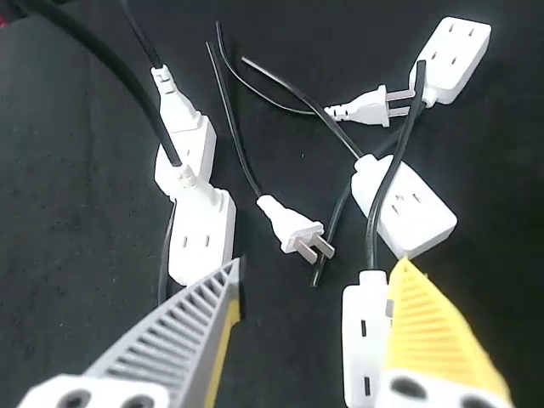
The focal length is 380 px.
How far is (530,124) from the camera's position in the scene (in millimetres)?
216

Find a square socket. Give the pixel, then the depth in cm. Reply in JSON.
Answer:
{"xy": [404, 205], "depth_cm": 18.8}

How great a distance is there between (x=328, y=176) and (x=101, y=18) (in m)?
0.266

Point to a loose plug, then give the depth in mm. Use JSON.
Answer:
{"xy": [293, 232], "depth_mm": 190}

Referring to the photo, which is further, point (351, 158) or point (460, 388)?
point (351, 158)

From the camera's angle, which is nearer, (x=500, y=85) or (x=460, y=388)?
(x=460, y=388)

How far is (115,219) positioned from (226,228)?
0.083 metres

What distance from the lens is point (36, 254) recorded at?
236 mm

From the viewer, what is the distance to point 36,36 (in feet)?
1.157

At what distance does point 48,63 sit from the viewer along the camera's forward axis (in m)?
0.331

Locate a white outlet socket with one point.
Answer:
(361,341)

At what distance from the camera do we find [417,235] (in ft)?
0.590

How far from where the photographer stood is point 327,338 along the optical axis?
181 mm

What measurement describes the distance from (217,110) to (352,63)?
0.098 metres

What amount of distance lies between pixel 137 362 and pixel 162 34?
11.81 inches

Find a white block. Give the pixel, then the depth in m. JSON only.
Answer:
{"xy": [183, 140], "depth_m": 0.229}

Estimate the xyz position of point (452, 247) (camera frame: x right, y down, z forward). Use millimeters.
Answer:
(90, 21, 192)

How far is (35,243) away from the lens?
240 millimetres

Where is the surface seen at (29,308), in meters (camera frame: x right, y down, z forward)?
(-0.138, 0.059, 0.220)

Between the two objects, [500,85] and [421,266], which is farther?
[500,85]

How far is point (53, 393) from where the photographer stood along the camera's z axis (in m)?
0.070
